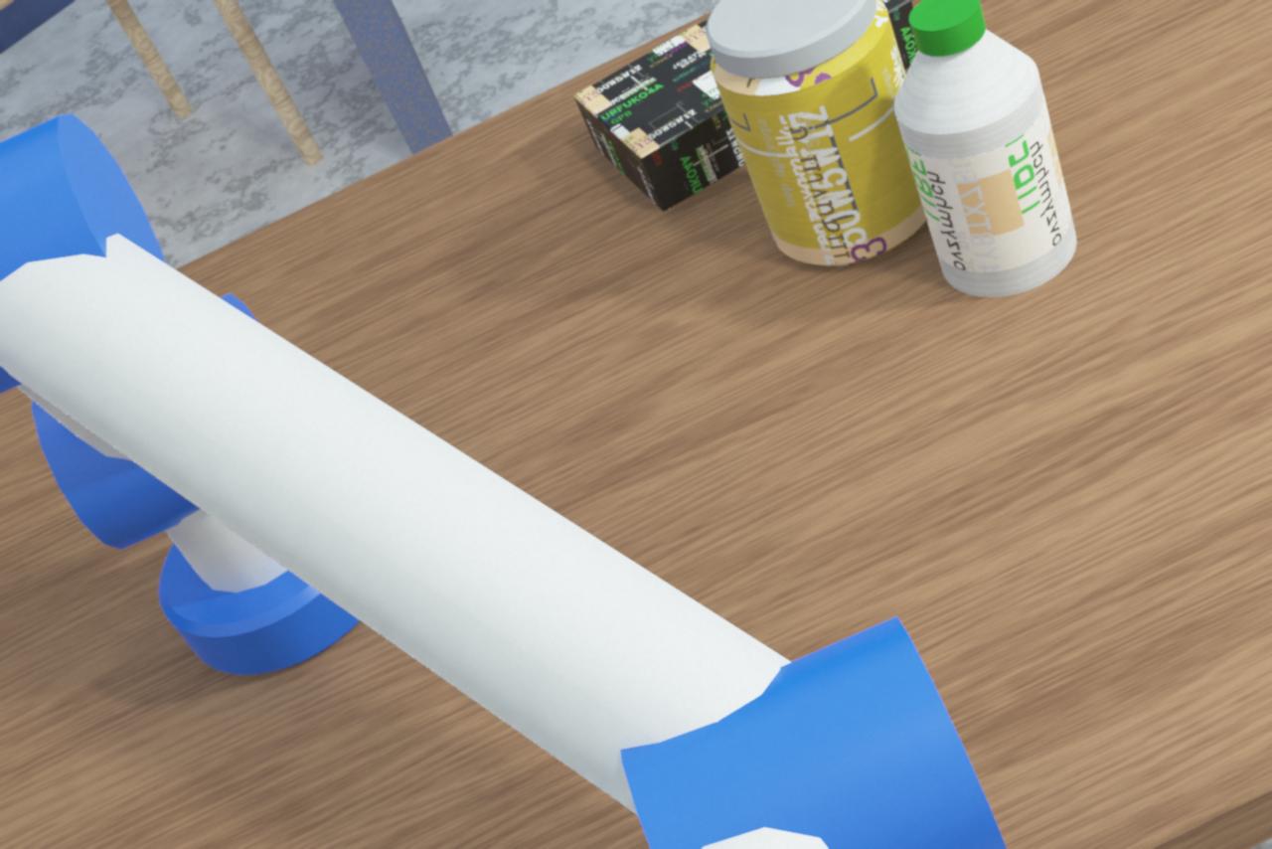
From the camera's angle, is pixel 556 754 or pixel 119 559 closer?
pixel 556 754

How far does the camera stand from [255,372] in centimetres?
56.8

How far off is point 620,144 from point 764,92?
0.562 ft

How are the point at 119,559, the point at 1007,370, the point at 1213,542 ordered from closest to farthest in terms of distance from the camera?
1. the point at 1213,542
2. the point at 1007,370
3. the point at 119,559

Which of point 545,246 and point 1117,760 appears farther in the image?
point 545,246

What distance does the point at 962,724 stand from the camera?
643mm

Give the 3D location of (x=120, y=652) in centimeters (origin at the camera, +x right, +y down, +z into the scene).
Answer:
(-24.5, 10.8, 83.8)

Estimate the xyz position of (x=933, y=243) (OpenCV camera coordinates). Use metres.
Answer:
(0.144, -0.087, 0.849)

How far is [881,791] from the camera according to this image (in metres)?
0.47

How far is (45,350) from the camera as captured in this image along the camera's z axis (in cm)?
59.1

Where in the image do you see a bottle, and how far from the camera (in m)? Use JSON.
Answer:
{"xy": [983, 154], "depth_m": 0.752}

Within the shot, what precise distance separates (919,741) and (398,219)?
0.64 metres

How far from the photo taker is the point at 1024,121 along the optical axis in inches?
29.51

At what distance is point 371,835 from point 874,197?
37.0 cm

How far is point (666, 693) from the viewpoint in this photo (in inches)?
19.66

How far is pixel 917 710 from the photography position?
0.47m

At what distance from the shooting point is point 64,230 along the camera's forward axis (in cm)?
59.6

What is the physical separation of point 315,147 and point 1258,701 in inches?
81.11
